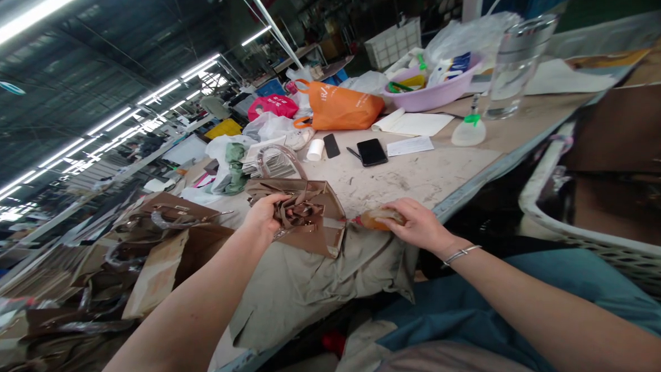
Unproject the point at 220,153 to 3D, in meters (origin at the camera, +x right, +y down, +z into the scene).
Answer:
(-0.462, -0.178, 0.710)

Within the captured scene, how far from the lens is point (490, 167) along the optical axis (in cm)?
40.2

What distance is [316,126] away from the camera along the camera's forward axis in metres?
0.843

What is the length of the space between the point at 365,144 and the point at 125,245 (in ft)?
3.062

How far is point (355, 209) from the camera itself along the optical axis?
0.472 m

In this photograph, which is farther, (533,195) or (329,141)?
(329,141)

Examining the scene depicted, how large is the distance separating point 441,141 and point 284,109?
998 mm

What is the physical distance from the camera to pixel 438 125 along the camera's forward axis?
21.73 inches

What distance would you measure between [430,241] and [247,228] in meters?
0.289

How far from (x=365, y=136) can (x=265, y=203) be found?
1.798 feet

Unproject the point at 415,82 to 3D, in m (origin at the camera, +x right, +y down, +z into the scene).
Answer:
(0.312, -0.502, 0.660)

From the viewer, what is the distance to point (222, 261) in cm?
23.1

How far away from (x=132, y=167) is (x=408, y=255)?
22.855 feet

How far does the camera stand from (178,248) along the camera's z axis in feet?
1.572

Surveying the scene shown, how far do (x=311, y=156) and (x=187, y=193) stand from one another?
31.25 inches

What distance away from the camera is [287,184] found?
0.370m

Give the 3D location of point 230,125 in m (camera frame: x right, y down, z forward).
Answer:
(-2.147, -1.731, 3.654)

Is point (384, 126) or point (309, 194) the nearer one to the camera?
point (309, 194)

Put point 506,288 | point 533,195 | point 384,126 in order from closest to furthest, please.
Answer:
point 506,288
point 533,195
point 384,126

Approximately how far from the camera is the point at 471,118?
412 millimetres

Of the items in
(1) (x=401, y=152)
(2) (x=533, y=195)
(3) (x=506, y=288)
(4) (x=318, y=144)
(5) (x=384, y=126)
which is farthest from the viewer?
(4) (x=318, y=144)

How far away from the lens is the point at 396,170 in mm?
506

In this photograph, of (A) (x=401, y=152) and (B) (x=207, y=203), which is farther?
(B) (x=207, y=203)
